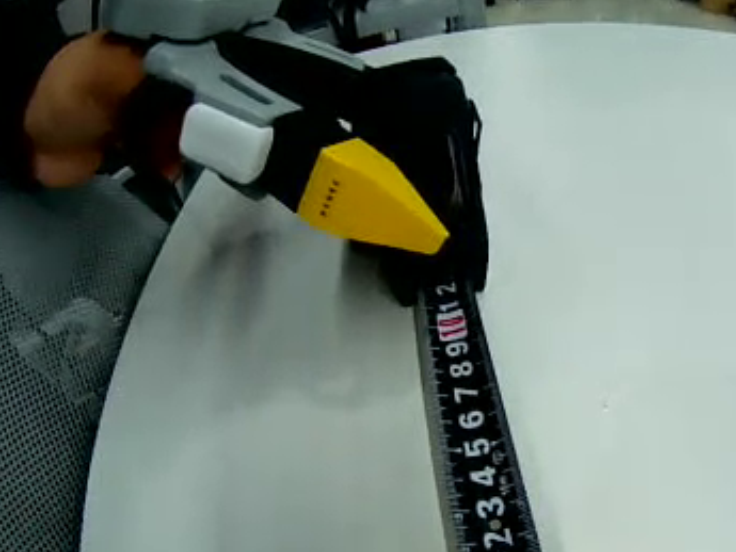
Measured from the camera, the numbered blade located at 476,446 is 0.123 m away.
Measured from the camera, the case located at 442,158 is 0.153 m away.
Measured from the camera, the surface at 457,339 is 0.153 m away.
